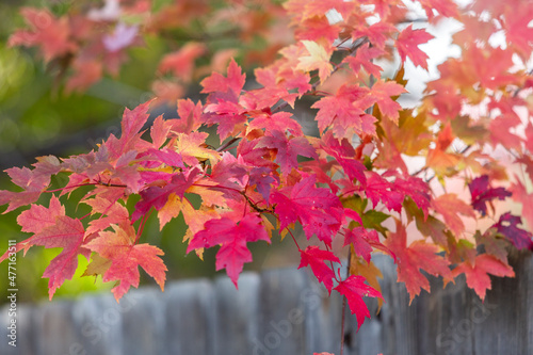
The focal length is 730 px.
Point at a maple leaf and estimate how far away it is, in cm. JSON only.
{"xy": [230, 242], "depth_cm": 80.8}
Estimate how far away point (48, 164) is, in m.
0.847
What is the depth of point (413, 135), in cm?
103.3
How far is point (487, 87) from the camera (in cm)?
107.3
